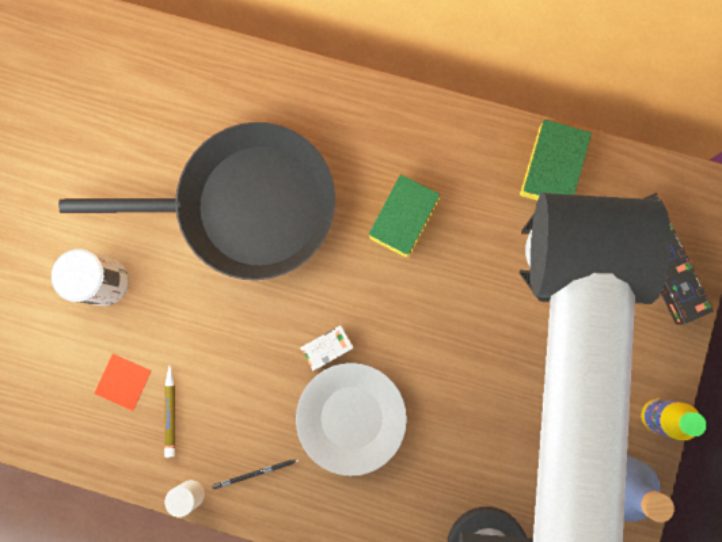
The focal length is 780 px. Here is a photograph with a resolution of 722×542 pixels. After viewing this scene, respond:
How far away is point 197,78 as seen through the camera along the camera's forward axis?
1.237m

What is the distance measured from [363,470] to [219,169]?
507mm

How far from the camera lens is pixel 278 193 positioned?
120.6 centimetres

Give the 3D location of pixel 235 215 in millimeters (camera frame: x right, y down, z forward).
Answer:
(-193, -86, 1206)

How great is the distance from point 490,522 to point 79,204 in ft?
2.468

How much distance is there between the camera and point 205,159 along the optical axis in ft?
3.924

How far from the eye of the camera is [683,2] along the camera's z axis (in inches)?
36.83

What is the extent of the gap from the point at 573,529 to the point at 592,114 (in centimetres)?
96.0

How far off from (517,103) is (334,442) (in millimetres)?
711

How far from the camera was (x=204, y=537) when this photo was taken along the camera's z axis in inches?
69.24

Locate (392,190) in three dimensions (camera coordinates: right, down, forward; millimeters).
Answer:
(48, -120, 1163)

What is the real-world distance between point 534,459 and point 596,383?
0.578m

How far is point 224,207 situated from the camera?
3.965 ft

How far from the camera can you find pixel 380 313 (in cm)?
118.2

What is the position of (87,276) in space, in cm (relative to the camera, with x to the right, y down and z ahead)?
(-38.2, 0.7, 110.0)

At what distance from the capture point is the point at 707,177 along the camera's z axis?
1.177 meters

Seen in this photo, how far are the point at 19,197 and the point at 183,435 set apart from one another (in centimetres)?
45.3

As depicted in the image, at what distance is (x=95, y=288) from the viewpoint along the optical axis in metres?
1.098
